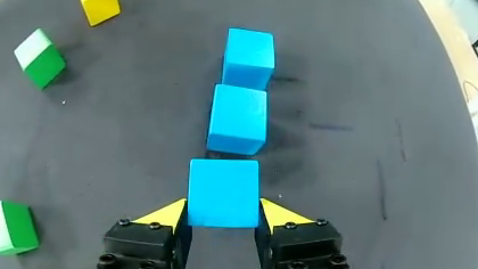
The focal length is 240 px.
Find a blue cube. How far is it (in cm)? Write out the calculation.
Pixel: (222, 200)
Opposite edges: (188, 192), (259, 194)
Size in pixels = √((259 − 188)² + (194 − 192)²) = 71 px
Real size ≈ 3.0 cm
Depth = focal length × real size ÷ size in pixels = 240 × 3.0 ÷ 71 = 10.1 cm
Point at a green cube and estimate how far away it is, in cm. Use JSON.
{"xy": [40, 59], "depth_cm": 13.1}
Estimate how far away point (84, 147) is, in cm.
13.6
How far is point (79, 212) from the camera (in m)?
0.118
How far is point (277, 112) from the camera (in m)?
0.165
